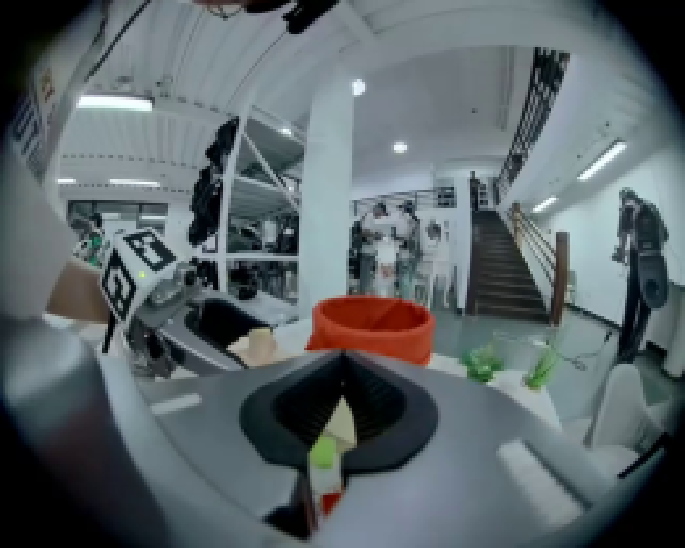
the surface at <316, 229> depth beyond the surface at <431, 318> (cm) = 72.0
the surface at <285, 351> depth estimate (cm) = 39.9
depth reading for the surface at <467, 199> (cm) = 201.7
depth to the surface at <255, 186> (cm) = 83.1
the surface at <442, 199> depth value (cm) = 554.1
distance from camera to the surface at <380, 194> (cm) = 623.8
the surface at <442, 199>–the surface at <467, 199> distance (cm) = 438.6
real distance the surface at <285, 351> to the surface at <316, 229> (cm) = 69.0
